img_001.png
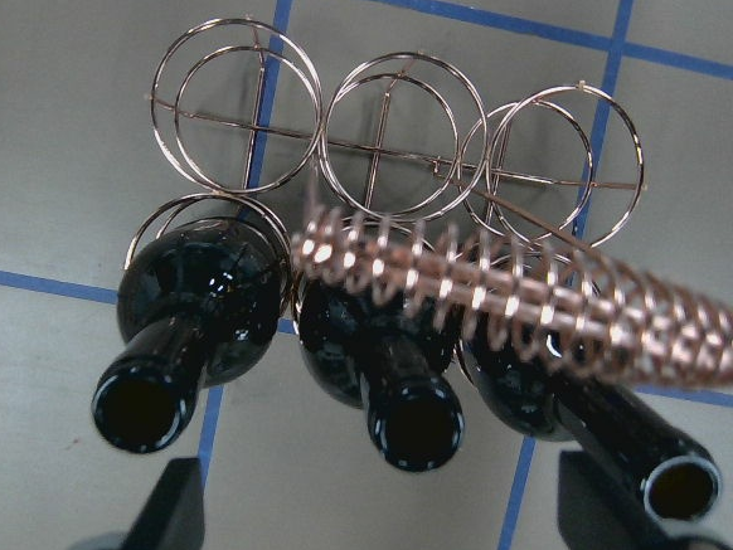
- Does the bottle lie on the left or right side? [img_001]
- left
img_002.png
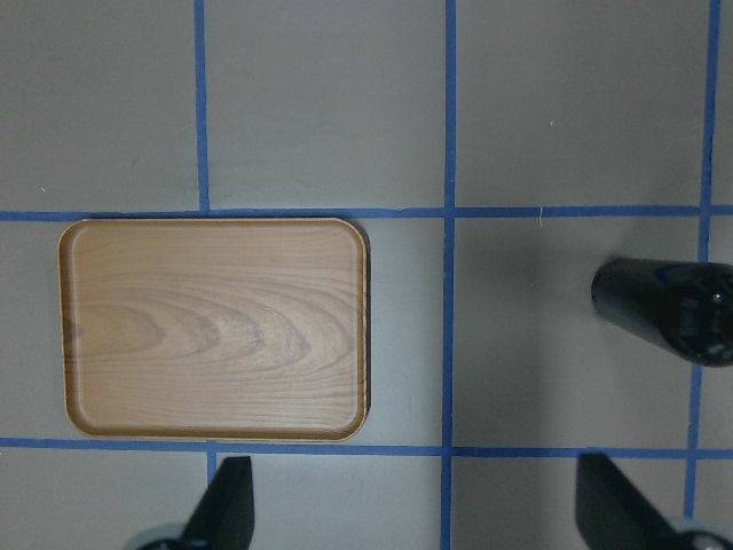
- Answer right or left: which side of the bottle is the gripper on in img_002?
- left
